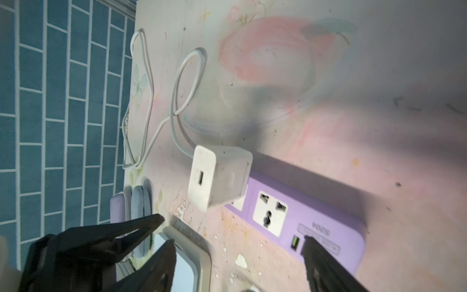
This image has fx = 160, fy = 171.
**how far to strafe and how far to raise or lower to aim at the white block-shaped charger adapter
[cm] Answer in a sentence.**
The lateral and vertical move bringing the gripper in line with the white block-shaped charger adapter is 1.4cm to the left and 1.0cm up.

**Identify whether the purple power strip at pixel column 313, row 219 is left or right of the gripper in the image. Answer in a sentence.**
From the hand's current position, the purple power strip is to the right.

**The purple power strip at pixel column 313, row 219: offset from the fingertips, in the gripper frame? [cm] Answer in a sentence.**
The gripper should go 6.9cm to the right, 2.9cm down and 4.5cm forward.

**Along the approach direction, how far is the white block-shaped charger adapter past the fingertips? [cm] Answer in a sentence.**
Projected onto the approach axis, the distance from the fingertips to the white block-shaped charger adapter comes to 6.5cm.

